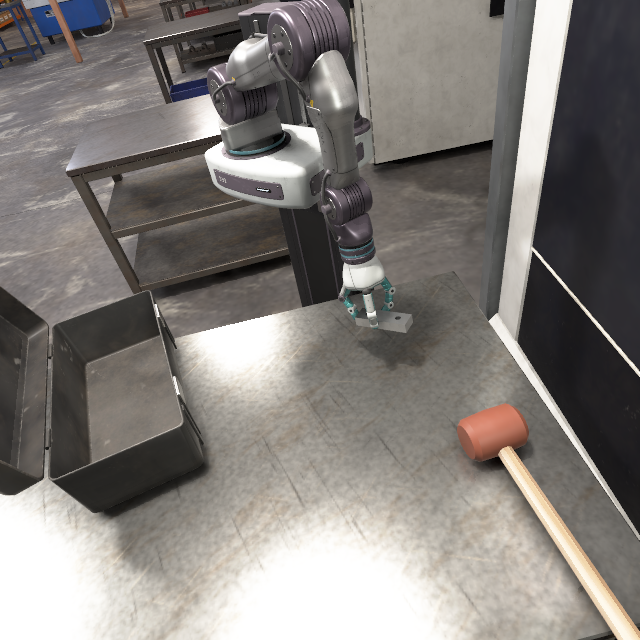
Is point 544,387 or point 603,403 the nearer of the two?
point 603,403

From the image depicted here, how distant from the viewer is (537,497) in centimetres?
65.3

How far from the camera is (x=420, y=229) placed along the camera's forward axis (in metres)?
2.626

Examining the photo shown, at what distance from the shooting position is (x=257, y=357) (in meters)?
0.993

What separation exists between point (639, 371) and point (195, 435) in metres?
0.707

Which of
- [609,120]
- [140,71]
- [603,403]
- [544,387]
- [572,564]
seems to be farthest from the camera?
[140,71]

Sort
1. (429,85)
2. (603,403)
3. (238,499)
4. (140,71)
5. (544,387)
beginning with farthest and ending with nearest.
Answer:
(140,71)
(429,85)
(544,387)
(603,403)
(238,499)

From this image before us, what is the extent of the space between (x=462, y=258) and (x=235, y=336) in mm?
1636

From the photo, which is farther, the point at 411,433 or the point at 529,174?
the point at 529,174

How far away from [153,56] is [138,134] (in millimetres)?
2315

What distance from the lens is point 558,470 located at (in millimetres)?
715

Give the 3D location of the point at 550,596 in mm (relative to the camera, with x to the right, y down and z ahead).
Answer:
(289, 346, 598)

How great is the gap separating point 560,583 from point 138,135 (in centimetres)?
225.1

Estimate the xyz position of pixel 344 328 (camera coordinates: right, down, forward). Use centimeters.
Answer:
(5.2, 1.8, 101.6)

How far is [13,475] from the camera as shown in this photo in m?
0.661

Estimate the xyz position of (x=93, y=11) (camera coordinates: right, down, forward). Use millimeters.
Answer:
(-4360, -5939, 9191)

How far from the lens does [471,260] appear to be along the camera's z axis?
7.725 feet

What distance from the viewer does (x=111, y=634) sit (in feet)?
2.120

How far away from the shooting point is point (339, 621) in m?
0.615

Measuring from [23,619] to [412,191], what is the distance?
2759 millimetres

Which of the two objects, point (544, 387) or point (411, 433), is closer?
point (411, 433)

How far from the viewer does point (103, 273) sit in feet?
9.222

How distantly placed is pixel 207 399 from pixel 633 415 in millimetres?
728
